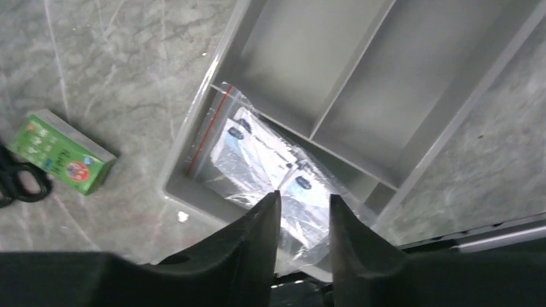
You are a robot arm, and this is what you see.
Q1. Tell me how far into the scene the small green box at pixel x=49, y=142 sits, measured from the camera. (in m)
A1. about 0.220 m

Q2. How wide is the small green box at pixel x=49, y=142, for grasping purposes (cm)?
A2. about 3.5 cm

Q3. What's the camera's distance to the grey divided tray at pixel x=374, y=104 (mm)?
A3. about 223 mm

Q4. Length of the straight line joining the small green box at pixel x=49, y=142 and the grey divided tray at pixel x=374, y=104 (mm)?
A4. about 225 mm

